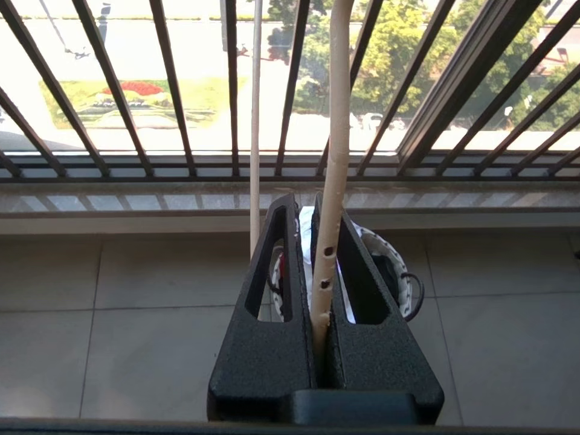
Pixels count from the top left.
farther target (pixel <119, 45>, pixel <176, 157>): Pixel <176, 157>.
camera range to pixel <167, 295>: 1.323m.
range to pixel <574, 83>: 0.923m.
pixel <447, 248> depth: 1.493m.
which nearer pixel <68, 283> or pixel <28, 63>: Pixel <28, 63>.
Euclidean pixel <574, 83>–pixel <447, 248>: 0.709m.
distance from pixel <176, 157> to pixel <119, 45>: 0.422m.
